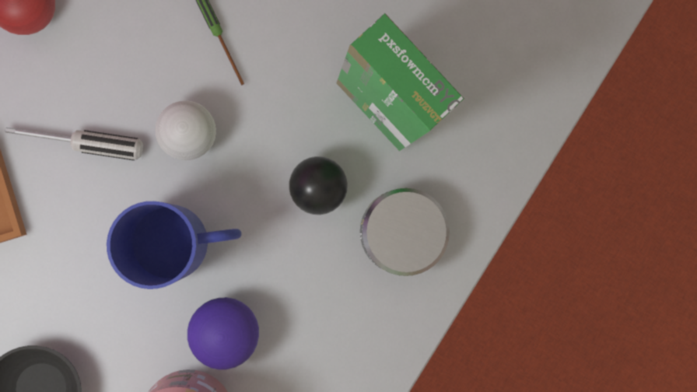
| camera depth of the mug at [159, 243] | 81 cm. |
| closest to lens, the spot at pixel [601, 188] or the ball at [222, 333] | The ball at [222, 333]. |
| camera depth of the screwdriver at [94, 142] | 79 cm. |
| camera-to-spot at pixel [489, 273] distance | 162 cm. |
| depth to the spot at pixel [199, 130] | 77 cm. |
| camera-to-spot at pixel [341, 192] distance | 79 cm. |
